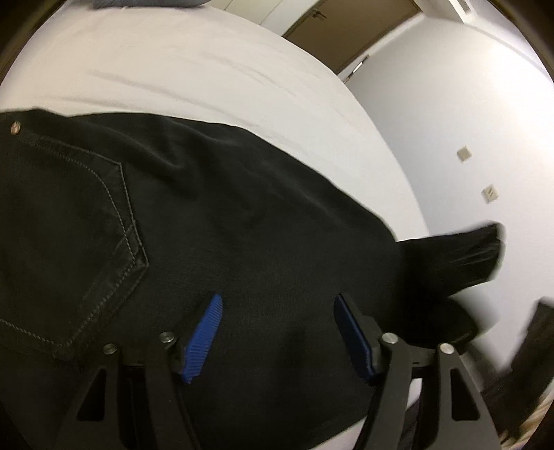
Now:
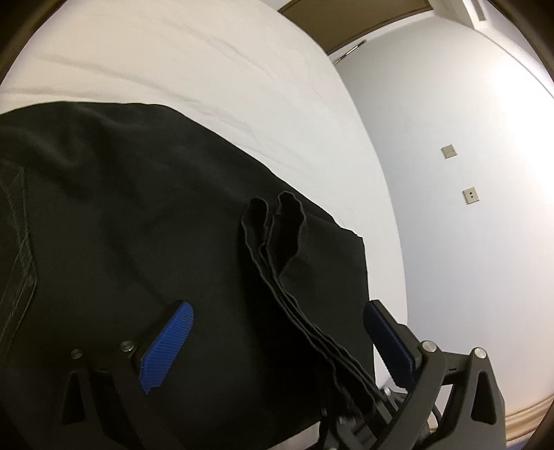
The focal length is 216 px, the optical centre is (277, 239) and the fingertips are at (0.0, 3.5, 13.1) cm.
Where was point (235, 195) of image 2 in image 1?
[312, 201]
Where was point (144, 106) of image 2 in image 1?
[227, 126]
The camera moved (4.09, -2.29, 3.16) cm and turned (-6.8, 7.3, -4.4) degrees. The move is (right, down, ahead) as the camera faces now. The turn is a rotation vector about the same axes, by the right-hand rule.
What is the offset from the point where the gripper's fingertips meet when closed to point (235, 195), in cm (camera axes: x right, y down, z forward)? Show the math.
In image 1: (312, 201)
Lens distortion: small
With the camera's turn undone = (312, 201) rotated by (6.8, -7.3, 4.4) degrees = (289, 176)
Disparity in x = 289 − 235 = 54 px
Pixels from centre = 289 − 277 = 12 px
Depth = (focal length × move right − pixels from centre × move ahead) ÷ disparity = (216 × 4.09 − 12 × 3.16) ÷ 54 = (883.44 − 37.92) ÷ 54 = 845.52 ÷ 54 = 15.7 cm
Right of the camera = (x − centre x) × depth ÷ focal length = (235 − 277) × 15.7 ÷ 216 = -3.1 cm
Down from the camera = (y − centre y) × depth ÷ focal length = (195 − 239) × 15.7 ÷ 216 = -3.2 cm
Offset = (right, down, depth) − fingertips = (-3.1, -3.2, 15.7) − (0.0, 3.5, 13.1) = (-3.1, -6.7, 2.6) cm
Would closing now pinch that exact spot? no
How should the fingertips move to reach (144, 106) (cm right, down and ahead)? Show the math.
In image 1: (227, 126)
Lens distortion: too large to triangulate
Depth ≈ 11.8 cm
Right of the camera ≈ -10.3 cm
Down from the camera ≈ -10.3 cm
Offset = (right, down, depth) − fingertips = (-10.3, -10.3, 11.8) − (0.0, 3.5, 13.1) = (-10.3, -13.8, -1.3) cm
Would closing now pinch that exact spot? no
